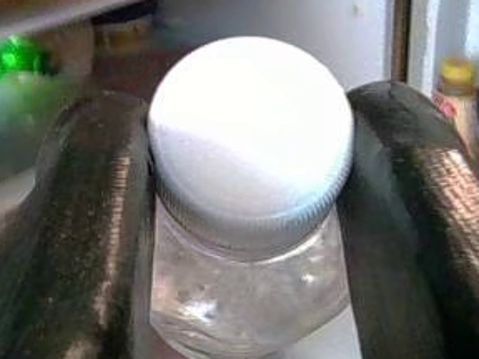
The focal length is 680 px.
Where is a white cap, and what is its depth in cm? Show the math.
Position in the image: (248, 122)
Edge pixels: (250, 37), (250, 256)
Apparent size = 256 - 37 = 219 px
Actual size ≈ 3.0 cm
Depth = focal length * actual size / apparent size = 680 * 3.0 / 219 = 9.3 cm
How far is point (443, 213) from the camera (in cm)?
6.6
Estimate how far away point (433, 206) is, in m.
0.068
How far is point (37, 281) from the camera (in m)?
0.061
